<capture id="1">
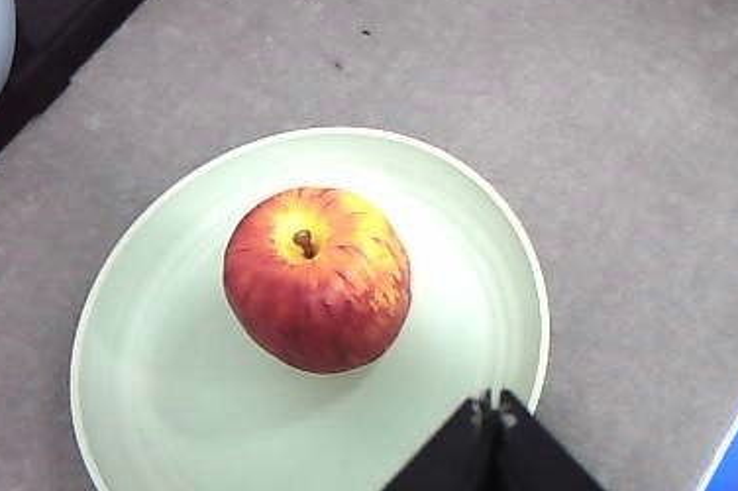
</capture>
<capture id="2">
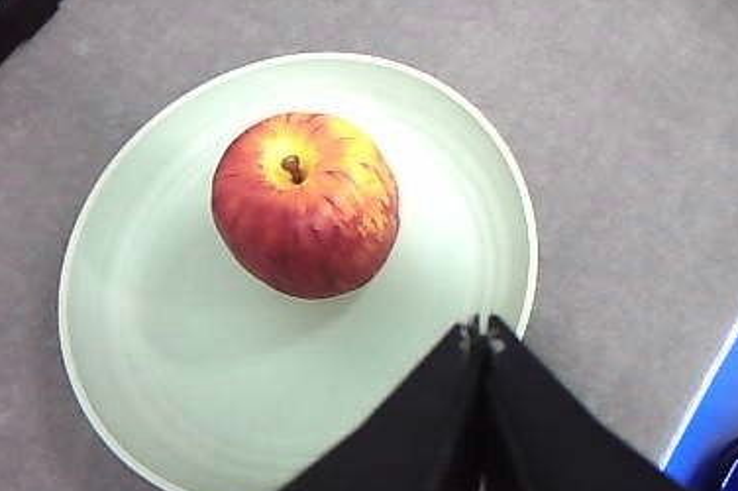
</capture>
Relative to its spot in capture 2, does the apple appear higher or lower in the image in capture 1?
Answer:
lower
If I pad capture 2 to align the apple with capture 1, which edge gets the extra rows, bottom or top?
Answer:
top
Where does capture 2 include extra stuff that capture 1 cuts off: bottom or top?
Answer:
bottom
